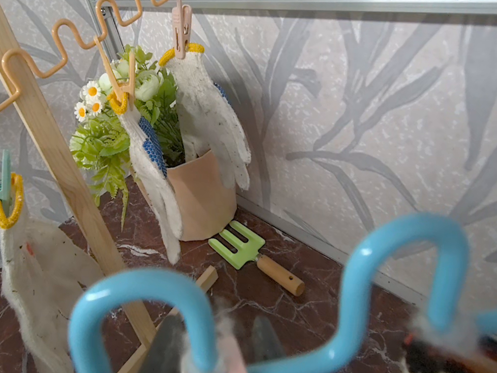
Up or down, going by the wrist camera, to point the end effector at the pink clothespin seen at x=182, y=12? Format: JSON
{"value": "up"}
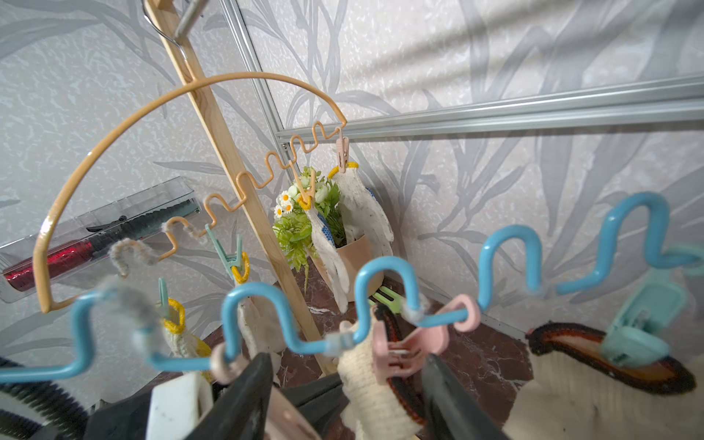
Up or down, going by the wrist camera, to point the end effector at the pink clothespin seen at x=343, y=141? Format: JSON
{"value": "up"}
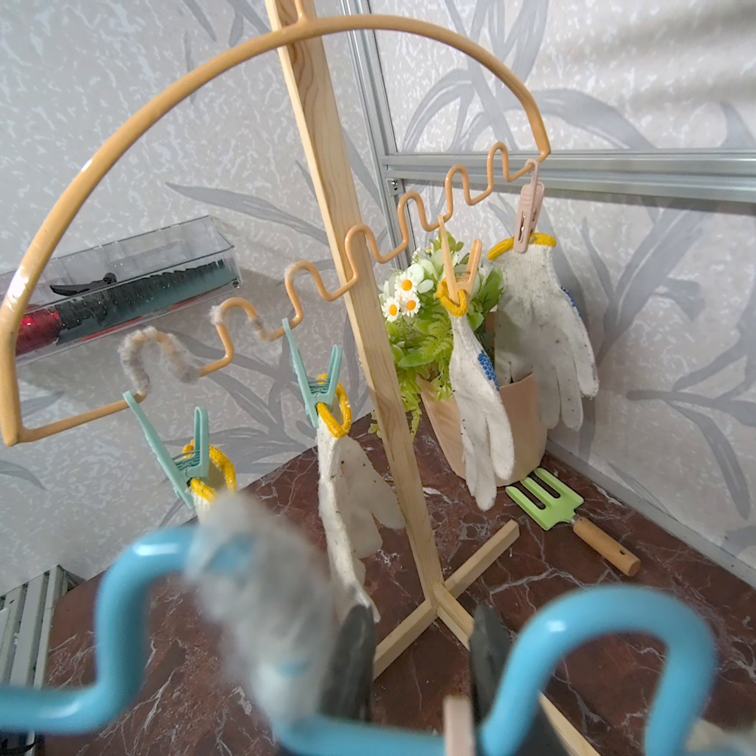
Up or down, going by the wrist camera, to point the end effector at the pink clothespin seen at x=534, y=190? Format: JSON
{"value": "up"}
